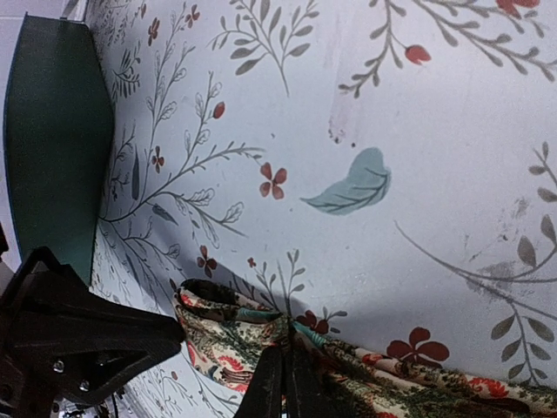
### Length of the straight line joining the spot at 198,183 and the spot at 284,104, in millimeters?
55

### Which sits in front relative to the camera, the spot at 284,104 or the spot at 57,268?
spot at 284,104

### Estimate the real-world distance between the spot at 176,23 and the spot at 251,40. Use millimeters.
64

### Estimate, in the real 3D scene, the distance from the spot at 308,353 to the spot at 367,212. Use millimeters.
53

### distance camera the spot at 251,40
Use millimeters.
94

### How far does the spot at 198,183 lie from the point of view of this shot, in millimeters?
123

### Tell me the distance from the viewpoint to the spot at 367,212. Use millimeters.
75

